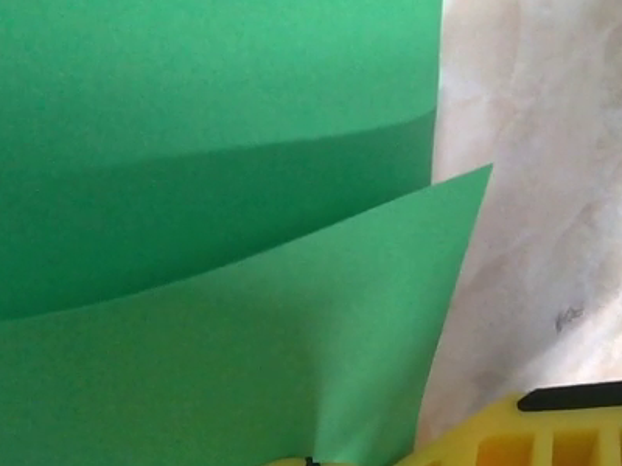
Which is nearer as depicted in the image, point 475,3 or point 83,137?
point 83,137

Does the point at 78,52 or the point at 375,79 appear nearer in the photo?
the point at 78,52

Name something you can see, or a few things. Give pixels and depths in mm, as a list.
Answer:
- sheet (134,67): 65 mm

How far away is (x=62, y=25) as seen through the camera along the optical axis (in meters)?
0.059

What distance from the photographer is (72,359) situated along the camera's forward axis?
0.214 ft

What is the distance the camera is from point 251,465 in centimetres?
8.6

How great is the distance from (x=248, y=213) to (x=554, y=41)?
75 millimetres

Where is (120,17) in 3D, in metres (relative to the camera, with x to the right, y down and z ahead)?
(-0.019, -0.022, 0.063)

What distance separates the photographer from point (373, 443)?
0.356 feet

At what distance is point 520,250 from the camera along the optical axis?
0.432ft

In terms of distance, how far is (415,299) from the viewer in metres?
0.102

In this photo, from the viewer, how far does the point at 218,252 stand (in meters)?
0.078

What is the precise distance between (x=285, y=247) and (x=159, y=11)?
3.2 cm

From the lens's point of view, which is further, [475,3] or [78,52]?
[475,3]

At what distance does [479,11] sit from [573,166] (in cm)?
5.2

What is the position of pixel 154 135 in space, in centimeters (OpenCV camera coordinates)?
(-1.7, -1.1, 6.8)

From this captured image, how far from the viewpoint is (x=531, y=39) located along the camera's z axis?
113mm
